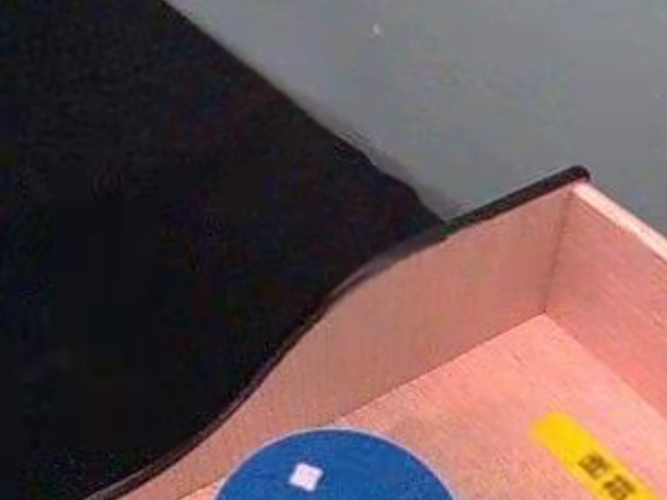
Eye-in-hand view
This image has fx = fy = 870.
Q1. I'd like the distance from the camera to the spot at (245, 194). (in cm) Answer in a sentence.
A1. The camera is separated from the spot at (245, 194) by 48 cm.

Q2. Camera-to-spot at (298, 340) range? (in cm) Answer in a sentence.
A2. From the lens, the spot at (298, 340) is about 23 cm away.

Q3. Tell me the distance from the viewpoint to the spot at (252, 14). (in cm) Answer in a sentence.
A3. Seen from the camera, the spot at (252, 14) lies at a depth of 56 cm.

Q4. How far away does the spot at (480, 487) sit from the point where this was shot? (in cm) Answer in a sentence.
A4. From the look of it, the spot at (480, 487) is 25 cm from the camera.

